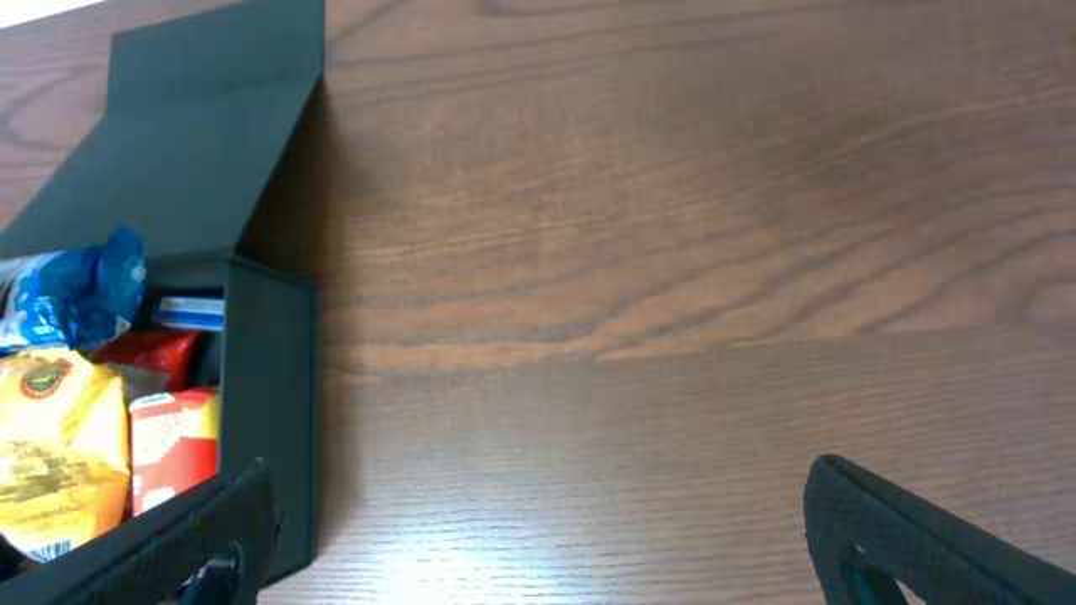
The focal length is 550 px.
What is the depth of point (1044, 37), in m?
0.300
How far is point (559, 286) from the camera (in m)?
0.336
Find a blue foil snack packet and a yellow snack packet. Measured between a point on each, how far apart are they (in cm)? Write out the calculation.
Blue foil snack packet: pixel (73, 291), depth: about 28.4 cm
Yellow snack packet: pixel (64, 471), depth: about 31.4 cm
Difference in the image plane: about 10.8 cm
Depth difference = 31.4 - 28.4 = 3.0 cm
Distance = sqrt(difference in the image plane^2 + depth difference^2) = sqrt(10.8^2 + 3.0^2) = 11.2 cm
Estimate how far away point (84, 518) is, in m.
0.304
